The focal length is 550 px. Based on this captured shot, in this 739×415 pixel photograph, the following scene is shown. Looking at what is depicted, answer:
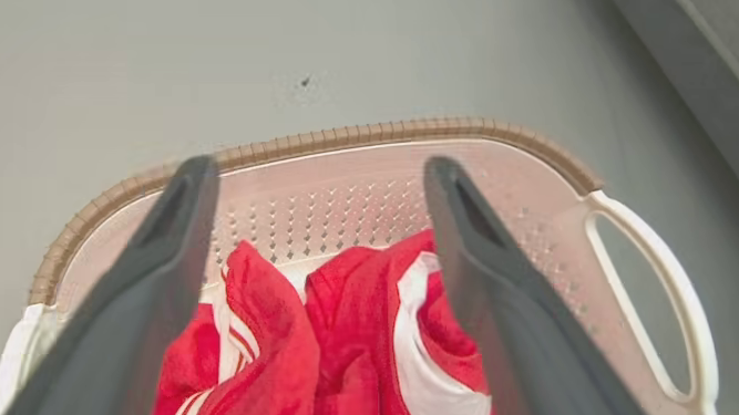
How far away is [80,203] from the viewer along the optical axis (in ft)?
1.343

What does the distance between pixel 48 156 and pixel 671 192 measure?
1.750 feet

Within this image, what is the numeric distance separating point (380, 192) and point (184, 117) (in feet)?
0.690

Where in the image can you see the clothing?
[319,371]

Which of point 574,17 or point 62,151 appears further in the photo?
point 574,17

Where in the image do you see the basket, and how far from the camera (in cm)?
[340,184], 32.3 cm

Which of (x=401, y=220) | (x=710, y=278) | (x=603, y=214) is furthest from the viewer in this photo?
(x=710, y=278)

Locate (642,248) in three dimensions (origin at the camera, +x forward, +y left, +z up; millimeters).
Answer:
(273, -132, -19)

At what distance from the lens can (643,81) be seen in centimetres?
54.4

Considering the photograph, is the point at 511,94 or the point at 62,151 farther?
the point at 511,94

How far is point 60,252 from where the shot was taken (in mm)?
239

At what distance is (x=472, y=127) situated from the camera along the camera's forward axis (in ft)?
0.991

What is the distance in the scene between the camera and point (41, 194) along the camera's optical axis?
1.338ft

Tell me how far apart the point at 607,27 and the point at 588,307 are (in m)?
0.381

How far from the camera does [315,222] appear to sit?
0.353m

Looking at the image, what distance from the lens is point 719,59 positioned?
41.3cm

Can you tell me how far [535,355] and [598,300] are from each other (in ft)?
0.869

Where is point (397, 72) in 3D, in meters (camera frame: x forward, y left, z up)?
(0.504, -0.027, 0.129)

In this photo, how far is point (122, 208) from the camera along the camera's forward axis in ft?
0.846
